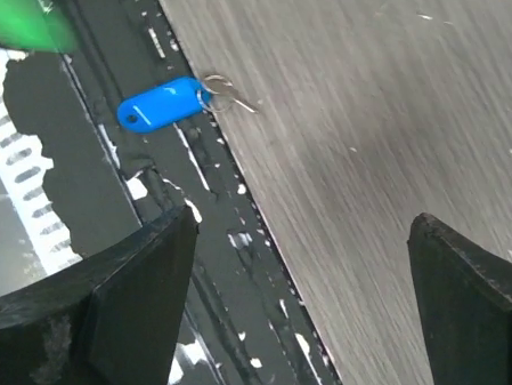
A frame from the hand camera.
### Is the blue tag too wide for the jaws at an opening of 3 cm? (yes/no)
No.

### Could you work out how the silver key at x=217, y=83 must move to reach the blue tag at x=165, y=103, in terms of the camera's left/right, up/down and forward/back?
Left by 2.5 cm; down by 1.1 cm; back by 0.5 cm.

